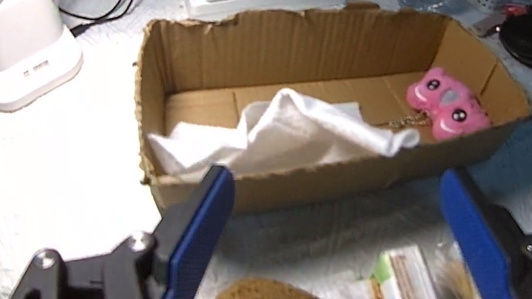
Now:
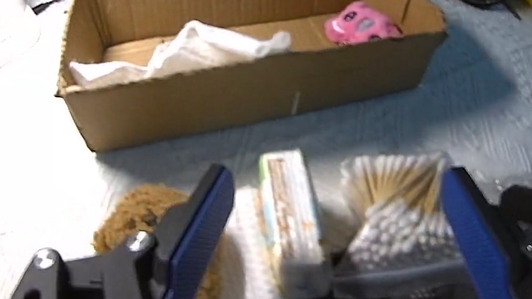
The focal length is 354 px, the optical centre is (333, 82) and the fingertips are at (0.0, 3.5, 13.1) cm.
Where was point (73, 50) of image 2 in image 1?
[146, 114]
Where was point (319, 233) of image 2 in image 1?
out of view
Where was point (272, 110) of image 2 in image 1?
[364, 187]
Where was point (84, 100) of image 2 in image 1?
[179, 191]
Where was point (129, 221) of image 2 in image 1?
out of view
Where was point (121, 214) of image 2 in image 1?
out of view
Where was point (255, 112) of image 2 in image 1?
[347, 189]
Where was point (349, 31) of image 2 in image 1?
[432, 101]
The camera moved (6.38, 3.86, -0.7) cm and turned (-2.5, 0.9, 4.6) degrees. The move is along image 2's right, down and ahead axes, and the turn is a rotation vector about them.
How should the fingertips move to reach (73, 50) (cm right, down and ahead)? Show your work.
Same point in image 1: (146, 114)
Lens distortion: too large to triangulate
Estimated depth: about 18.4 cm
Right of the camera: about -17.0 cm
Down from the camera: about -2.1 cm
From the fingertips = (right, down, depth) - fingertips = (-17.0, -2.1, 18.4) - (0.0, 3.5, 13.1) = (-17.0, -5.6, 5.3) cm
Between the fingers? no
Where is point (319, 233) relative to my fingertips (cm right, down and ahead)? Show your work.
Same point in image 1: out of view, so can't triangulate
Estimated depth: about 13.8 cm
Right of the camera: about -0.6 cm
Down from the camera: about 6.3 cm
From the fingertips = (right, down, depth) - fingertips = (-0.6, 6.3, 13.8) - (0.0, 3.5, 13.1) = (-0.6, 2.8, 0.7) cm
Between the fingers? no
